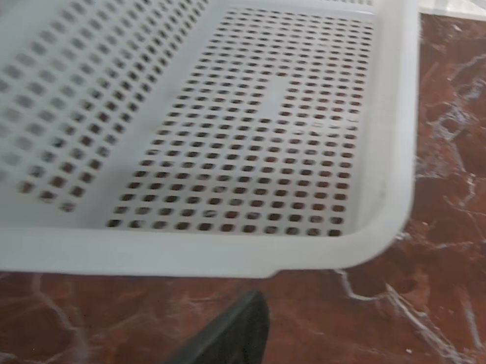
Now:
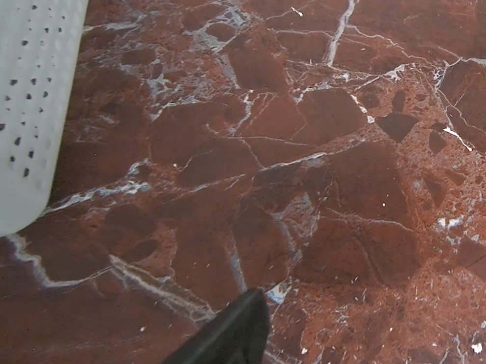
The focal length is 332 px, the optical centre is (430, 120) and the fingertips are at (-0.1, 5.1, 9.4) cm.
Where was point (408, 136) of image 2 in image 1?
out of view
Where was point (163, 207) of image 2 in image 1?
[419, 255]
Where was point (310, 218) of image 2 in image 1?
out of view
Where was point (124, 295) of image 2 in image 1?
[396, 319]
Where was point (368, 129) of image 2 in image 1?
out of view
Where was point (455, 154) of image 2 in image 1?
out of view
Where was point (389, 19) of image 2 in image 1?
out of view
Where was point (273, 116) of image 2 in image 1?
out of view
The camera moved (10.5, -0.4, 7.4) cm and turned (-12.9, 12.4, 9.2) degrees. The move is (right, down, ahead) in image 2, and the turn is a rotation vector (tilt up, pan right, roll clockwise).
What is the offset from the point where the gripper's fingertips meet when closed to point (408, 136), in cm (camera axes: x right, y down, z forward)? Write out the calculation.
Match in image 1: out of view, so can't triangulate
Depth by eye ≈ 25.6 cm
Right of the camera = (x − centre x) × depth / focal length = (408 − 430) × 25.6 / 332 = -1.7 cm
Down from the camera = (y − centre y) × depth / focal length = (136 − 120) × 25.6 / 332 = 1.2 cm
From the fingertips = (right, down, depth) − fingertips = (-1.7, 1.2, 25.6) − (-0.1, 5.1, 9.4) = (-1.6, -3.9, 16.2) cm
Would the fingertips close on that exact spot? no
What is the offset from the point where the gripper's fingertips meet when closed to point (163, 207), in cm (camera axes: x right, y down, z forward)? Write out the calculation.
Match in image 1: (419, 255)
Lens distortion: small
Corrected for the turn = (419, 255) rotated by (12.9, -12.4, -9.2) degrees = (364, 182)
Parallax in x = 364 − 163 = 201 px
Pixels from centre = 364 − 430 = -66 px
Depth = (focal length × move right − pixels from centre × move ahead) / parallax = (332 × 10.5 − (-66) × 7.4) / 201 = (3486 − (-488.4)) / 201 = 3974.4 / 201 = 19.8 cm
Right of the camera ≈ -16.0 cm
Down from the camera ≈ 4.9 cm
From the fingertips = (right, down, depth) − fingertips = (-16.0, 4.9, 19.8) − (-0.1, 5.1, 9.4) = (-15.9, -0.2, 10.4) cm
Would the fingertips close on that exact spot? no
